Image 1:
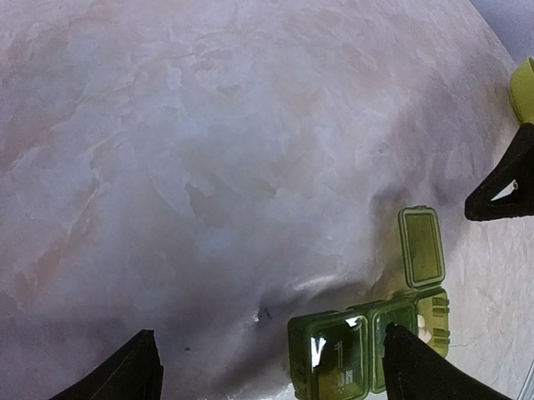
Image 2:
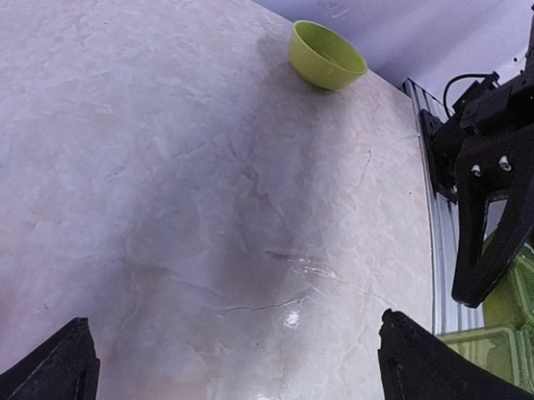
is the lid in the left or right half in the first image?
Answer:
Right
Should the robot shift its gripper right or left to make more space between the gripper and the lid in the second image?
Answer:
Left
